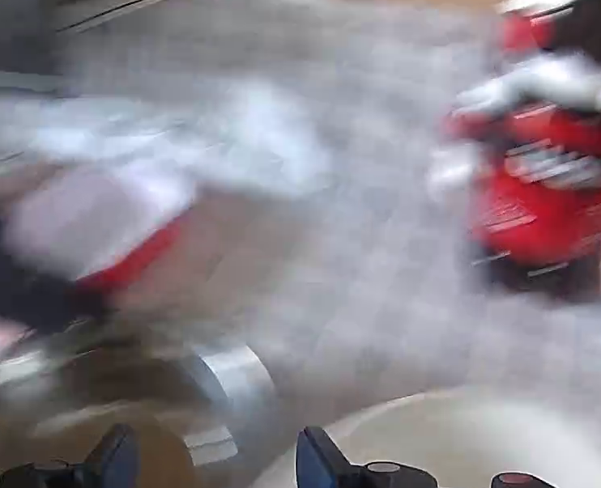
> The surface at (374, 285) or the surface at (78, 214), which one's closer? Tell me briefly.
The surface at (374, 285), I think.
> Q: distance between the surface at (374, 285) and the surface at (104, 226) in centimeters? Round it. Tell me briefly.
Roughly 22 cm.
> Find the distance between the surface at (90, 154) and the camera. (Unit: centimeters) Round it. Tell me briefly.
It's about 50 cm away.
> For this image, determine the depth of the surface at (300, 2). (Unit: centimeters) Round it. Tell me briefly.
I'd estimate 47 cm.
